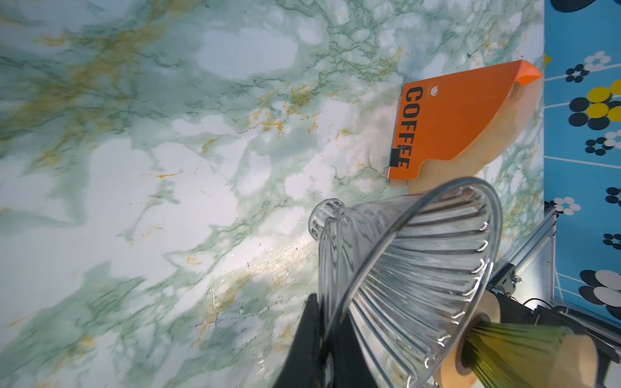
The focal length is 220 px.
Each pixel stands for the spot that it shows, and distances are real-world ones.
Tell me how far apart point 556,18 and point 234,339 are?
73.8 cm

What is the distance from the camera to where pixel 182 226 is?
0.181 meters

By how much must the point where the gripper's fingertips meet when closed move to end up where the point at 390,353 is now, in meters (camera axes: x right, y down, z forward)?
(0.037, 0.038, 0.025)

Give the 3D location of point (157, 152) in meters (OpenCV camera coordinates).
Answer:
(-0.128, -0.020, 0.167)

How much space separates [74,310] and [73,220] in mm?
62

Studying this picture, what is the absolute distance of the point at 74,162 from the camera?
0.482ft

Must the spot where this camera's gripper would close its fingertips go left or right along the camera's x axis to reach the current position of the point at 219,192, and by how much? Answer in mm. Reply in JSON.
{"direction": "left", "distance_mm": 91}

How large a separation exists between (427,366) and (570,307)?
32.27 inches

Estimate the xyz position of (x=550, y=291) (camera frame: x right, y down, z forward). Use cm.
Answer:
(63.0, 29.4, 60.6)

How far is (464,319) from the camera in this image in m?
0.122

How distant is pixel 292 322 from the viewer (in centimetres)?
24.2

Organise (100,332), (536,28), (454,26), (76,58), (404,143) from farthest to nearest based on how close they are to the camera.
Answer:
(536,28) > (454,26) > (404,143) > (100,332) > (76,58)

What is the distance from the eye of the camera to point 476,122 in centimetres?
19.2

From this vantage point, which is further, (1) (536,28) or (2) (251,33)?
(1) (536,28)

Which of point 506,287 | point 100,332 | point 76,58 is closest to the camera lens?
point 76,58

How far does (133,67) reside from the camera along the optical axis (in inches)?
6.06

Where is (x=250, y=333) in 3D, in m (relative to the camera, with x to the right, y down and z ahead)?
(-0.075, 0.148, 0.222)

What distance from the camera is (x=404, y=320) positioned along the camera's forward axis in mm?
128

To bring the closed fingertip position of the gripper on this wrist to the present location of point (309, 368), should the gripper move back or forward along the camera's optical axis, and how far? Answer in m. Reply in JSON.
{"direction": "back", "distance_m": 0.036}

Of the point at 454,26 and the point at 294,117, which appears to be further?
the point at 454,26

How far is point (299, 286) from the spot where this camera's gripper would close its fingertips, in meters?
0.161

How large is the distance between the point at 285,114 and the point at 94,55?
0.134 metres

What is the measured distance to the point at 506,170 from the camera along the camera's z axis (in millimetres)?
416

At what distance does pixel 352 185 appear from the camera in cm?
25.5

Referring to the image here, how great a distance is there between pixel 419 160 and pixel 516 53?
1.073 ft

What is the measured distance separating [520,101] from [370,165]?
0.157 m

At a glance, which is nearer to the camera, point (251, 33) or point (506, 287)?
point (251, 33)
